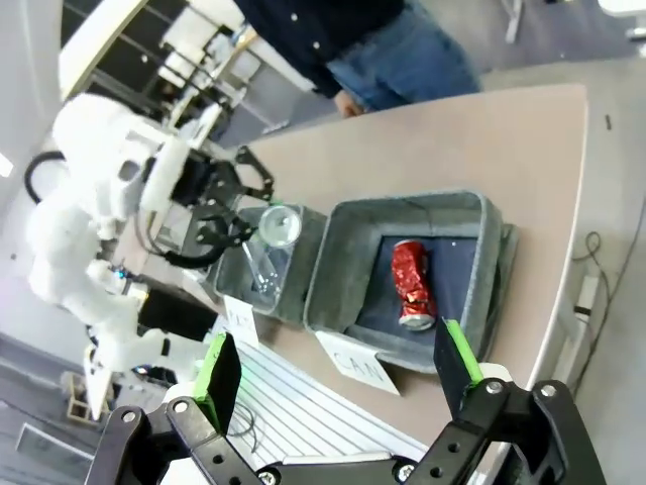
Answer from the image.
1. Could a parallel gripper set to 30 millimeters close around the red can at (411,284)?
Nope
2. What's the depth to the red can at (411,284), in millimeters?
Close to 502 millimeters.
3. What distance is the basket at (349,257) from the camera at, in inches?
That's 24.8 inches.
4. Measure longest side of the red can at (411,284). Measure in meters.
0.132 meters end to end.
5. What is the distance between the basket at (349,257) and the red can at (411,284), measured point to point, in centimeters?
They're about 15.3 centimeters apart.
